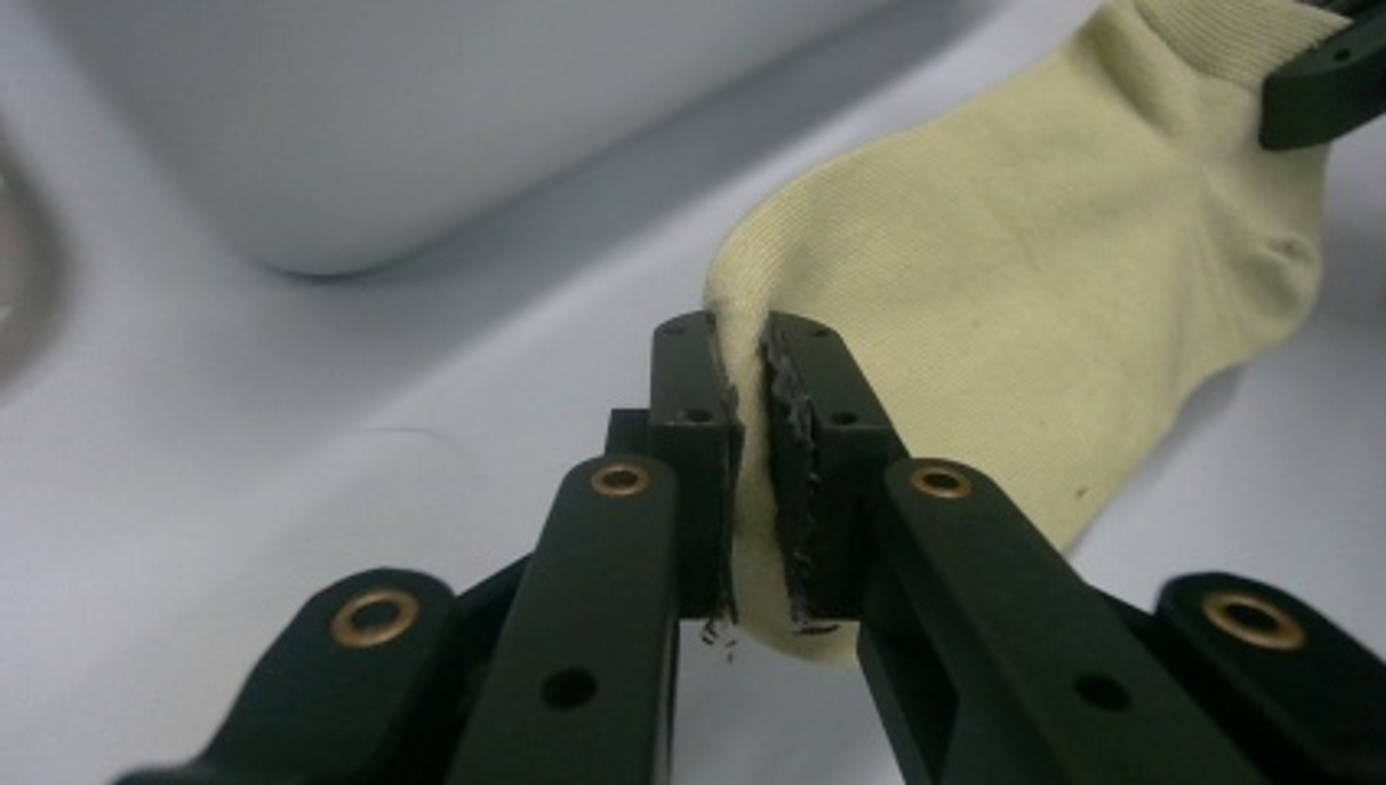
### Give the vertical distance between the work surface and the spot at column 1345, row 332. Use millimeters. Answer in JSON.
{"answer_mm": 0}

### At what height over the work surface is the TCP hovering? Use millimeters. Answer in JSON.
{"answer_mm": 45}

